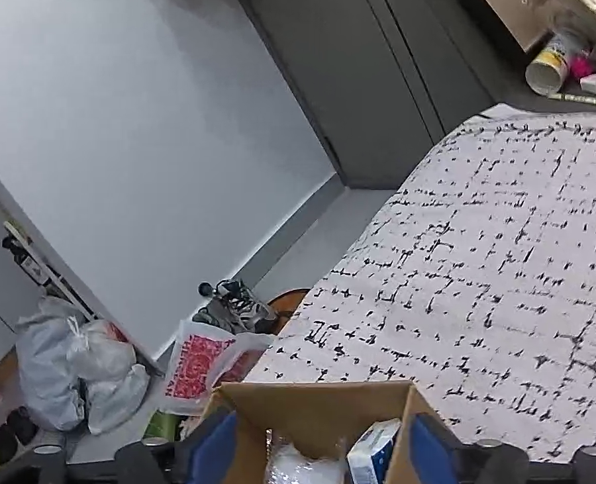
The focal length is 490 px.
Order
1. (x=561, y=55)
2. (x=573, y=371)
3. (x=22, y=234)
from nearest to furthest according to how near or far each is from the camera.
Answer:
(x=573, y=371) → (x=561, y=55) → (x=22, y=234)

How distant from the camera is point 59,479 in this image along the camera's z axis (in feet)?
0.237

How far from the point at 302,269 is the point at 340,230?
0.632 ft

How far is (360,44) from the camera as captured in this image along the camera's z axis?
4.340 feet

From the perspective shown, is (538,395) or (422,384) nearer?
(538,395)

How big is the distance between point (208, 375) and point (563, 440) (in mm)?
946

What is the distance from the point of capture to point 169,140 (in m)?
1.373

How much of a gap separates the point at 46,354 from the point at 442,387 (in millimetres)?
1345

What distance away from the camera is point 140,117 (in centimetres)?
131.2

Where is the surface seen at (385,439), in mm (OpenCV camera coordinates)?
(46, 103, 242)

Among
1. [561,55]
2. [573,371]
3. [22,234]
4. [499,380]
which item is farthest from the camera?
[22,234]

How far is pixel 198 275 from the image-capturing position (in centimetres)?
146.2

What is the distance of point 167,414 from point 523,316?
1121 millimetres

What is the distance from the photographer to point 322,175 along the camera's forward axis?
173.8cm

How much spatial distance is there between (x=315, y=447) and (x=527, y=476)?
265 mm

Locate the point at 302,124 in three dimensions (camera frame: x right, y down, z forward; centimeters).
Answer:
(1.3, -40.3, 166.9)

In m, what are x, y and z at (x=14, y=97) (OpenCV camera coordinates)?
(-0.724, -0.388, 1.082)

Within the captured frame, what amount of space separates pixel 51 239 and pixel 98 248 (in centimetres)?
13.7

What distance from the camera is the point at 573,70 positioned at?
674 mm

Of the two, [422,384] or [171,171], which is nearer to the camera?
[422,384]

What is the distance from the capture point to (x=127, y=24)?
1249mm

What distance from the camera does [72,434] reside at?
1375 mm

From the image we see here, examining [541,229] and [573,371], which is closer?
[573,371]
